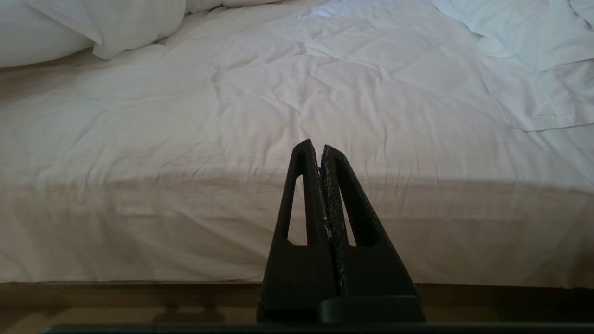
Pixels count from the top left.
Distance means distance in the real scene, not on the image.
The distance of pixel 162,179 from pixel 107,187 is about 3.2 inches.
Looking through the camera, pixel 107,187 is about 16.6 inches away.
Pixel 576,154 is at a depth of 15.5 inches.
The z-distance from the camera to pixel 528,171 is 15.3 inches.
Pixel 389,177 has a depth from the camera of 15.5 inches.
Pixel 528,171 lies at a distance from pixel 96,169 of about 23.1 inches.
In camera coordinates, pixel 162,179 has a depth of 16.4 inches.
